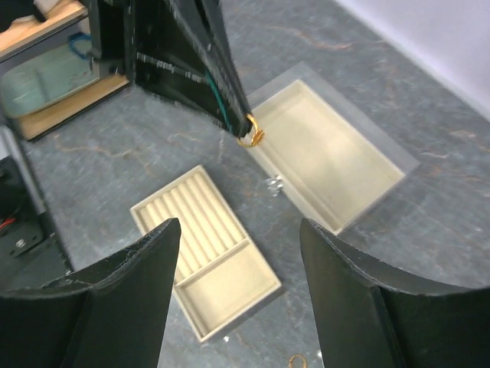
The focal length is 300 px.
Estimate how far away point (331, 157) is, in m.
0.458
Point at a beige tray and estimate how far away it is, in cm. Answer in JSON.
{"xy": [329, 164], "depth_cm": 45.4}
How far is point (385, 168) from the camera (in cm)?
43.1
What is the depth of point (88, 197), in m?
0.525
